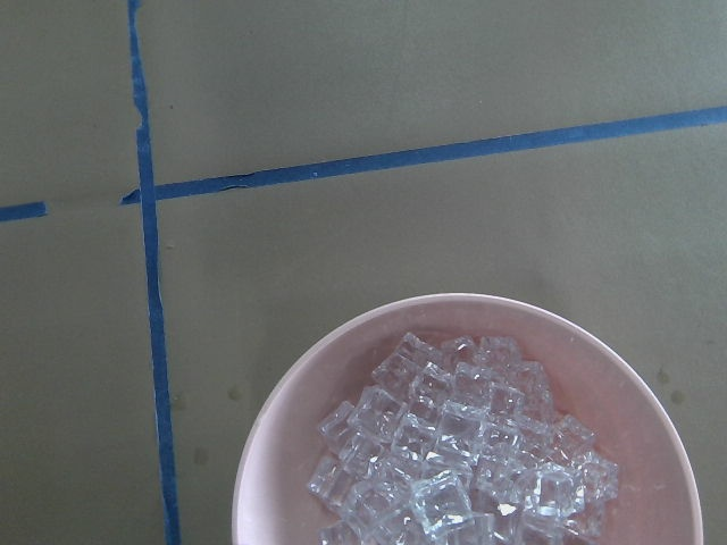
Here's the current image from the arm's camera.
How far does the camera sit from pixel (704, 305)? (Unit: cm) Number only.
32.4
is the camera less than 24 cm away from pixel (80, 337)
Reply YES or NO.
NO
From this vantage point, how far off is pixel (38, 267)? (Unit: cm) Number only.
35.6
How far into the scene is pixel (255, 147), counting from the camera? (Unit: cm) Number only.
35.2
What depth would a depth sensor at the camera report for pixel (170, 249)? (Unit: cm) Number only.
35.1
